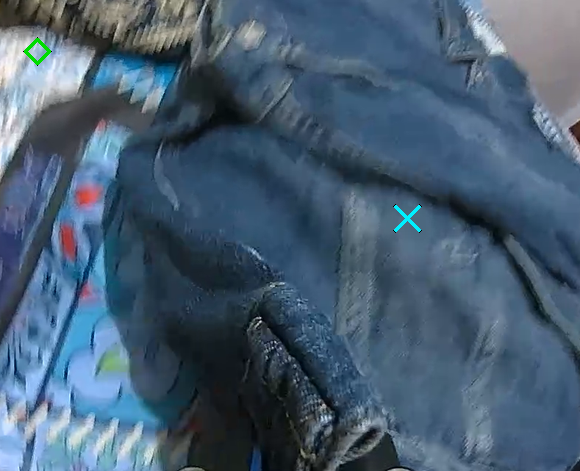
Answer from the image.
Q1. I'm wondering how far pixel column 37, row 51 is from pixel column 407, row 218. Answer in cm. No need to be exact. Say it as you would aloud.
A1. twenty-five centimetres

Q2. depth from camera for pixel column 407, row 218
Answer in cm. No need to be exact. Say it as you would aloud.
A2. twenty-three centimetres

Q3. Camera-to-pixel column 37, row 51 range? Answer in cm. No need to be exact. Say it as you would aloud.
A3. twenty-four centimetres

